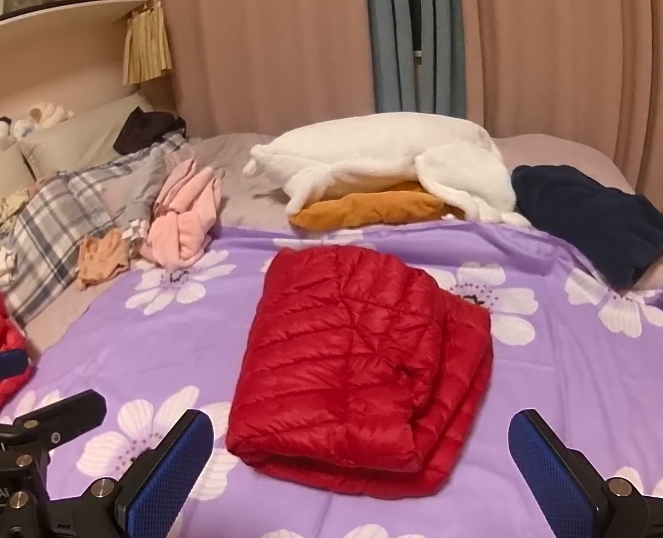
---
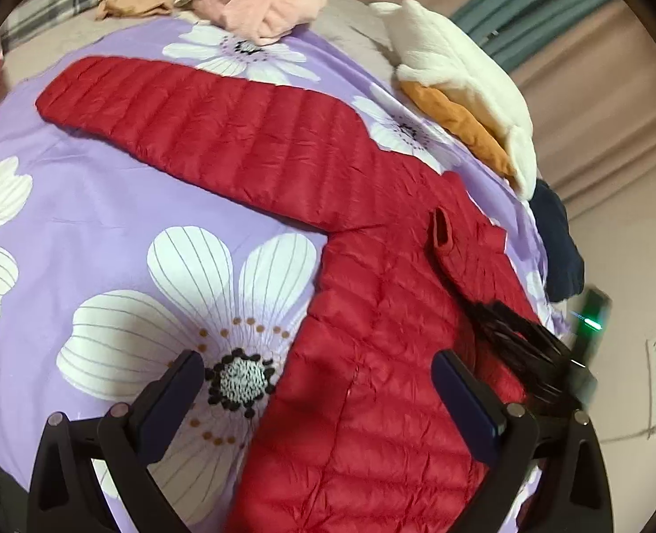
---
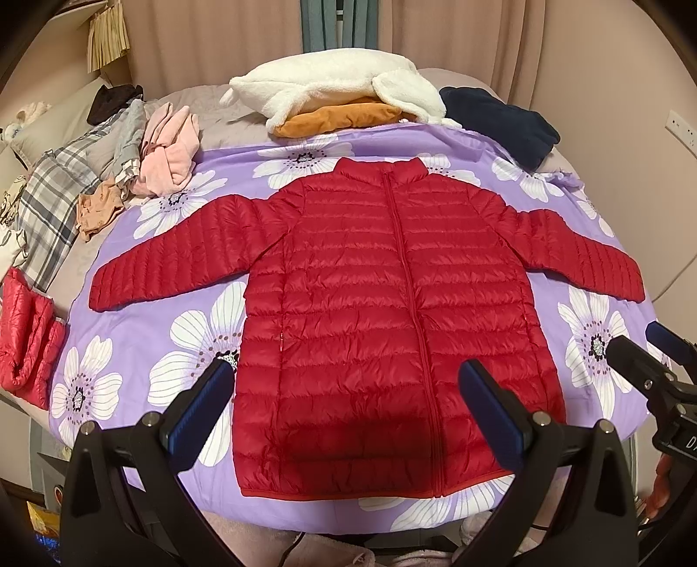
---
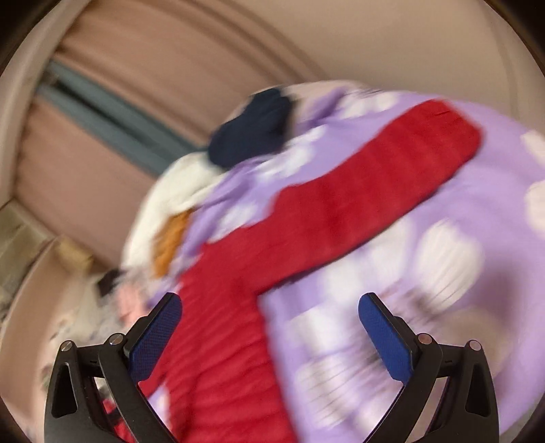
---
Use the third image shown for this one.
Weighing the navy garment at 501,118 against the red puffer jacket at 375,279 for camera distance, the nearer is the red puffer jacket.
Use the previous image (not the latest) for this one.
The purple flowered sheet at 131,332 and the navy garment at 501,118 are 925 millimeters apart.
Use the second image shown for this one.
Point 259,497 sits 124 millimeters from the camera.
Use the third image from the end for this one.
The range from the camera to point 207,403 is 149 millimeters.
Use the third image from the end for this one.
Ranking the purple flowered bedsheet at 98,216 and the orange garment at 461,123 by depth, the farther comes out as the orange garment.
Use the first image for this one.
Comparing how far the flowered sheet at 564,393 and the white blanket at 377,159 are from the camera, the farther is the white blanket.
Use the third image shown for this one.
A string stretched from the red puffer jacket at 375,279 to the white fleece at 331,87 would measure 488 millimeters.
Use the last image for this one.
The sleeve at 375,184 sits 209 millimeters from the camera.
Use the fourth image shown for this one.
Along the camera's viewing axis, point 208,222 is 622 millimeters out.
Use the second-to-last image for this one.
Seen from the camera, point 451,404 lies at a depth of 225 millimeters.
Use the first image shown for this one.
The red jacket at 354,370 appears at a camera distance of 310 millimeters.
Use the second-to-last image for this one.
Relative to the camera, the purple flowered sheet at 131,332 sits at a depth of 324 millimeters.
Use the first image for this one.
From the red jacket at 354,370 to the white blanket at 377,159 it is 481 millimeters.
